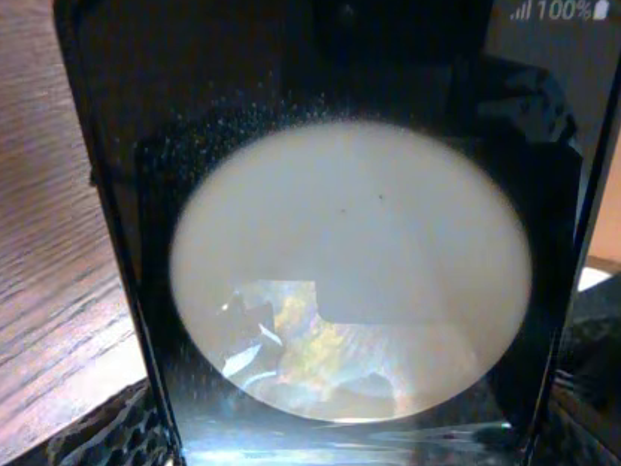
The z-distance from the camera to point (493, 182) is 71mm.
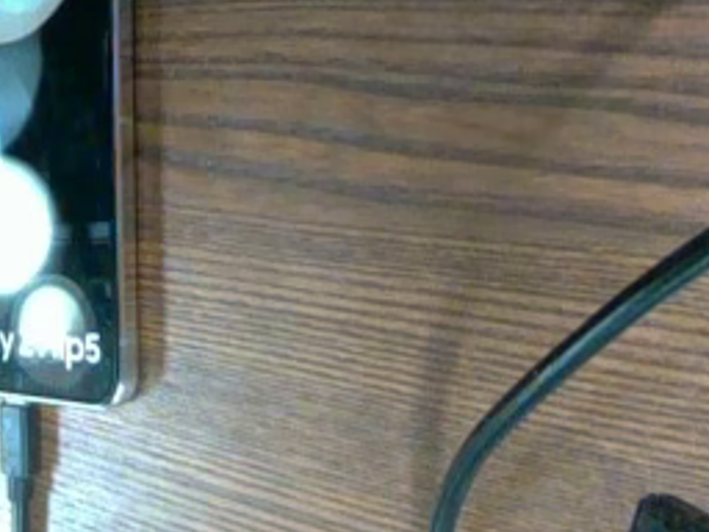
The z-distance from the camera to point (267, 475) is 197mm.
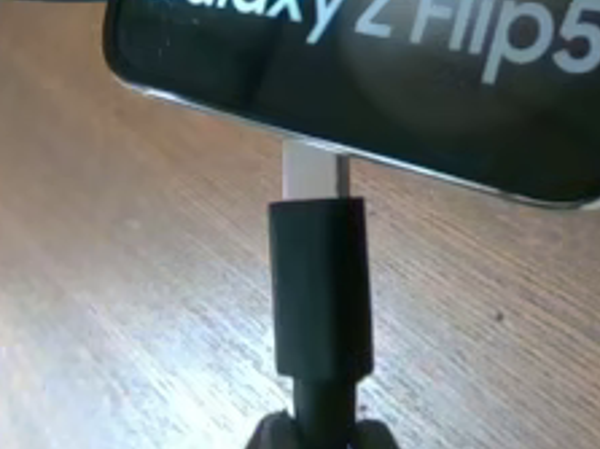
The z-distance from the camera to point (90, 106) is 420mm.
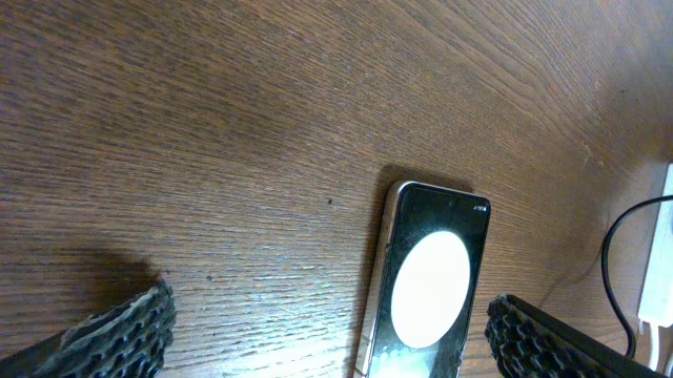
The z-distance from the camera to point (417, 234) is 149mm.
